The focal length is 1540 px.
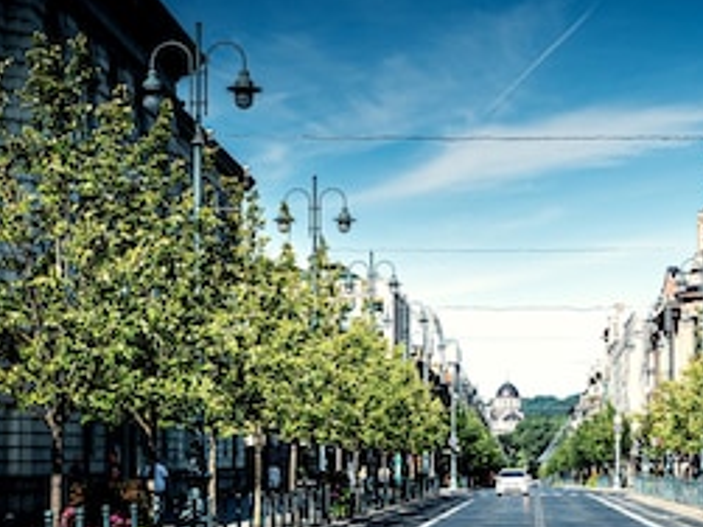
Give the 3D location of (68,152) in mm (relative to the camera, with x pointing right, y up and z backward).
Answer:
(-4223, 1639, -23831)

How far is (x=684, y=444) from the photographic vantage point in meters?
66.6

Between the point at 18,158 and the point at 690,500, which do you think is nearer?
the point at 18,158

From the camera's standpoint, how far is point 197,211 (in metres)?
29.0

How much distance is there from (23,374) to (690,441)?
45.8m

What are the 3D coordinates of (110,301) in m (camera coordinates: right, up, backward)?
(-3.55, -0.58, -23.27)

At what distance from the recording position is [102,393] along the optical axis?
23141 mm

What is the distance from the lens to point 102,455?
4931cm

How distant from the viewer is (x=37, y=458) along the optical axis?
42.2 metres

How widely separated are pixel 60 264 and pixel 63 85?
2.82 metres

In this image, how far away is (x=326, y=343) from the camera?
44.0 metres

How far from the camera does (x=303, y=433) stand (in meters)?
44.3

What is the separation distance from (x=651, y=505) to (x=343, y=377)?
26400 mm

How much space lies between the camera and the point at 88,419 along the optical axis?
24529 millimetres

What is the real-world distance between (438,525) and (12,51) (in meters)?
17.7

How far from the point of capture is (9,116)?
42.3 m

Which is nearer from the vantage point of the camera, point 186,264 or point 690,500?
point 186,264

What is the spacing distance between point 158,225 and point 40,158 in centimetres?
233

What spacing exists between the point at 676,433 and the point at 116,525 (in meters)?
48.4

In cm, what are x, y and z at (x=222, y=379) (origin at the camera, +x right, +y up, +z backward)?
(-246, -224, -2983)
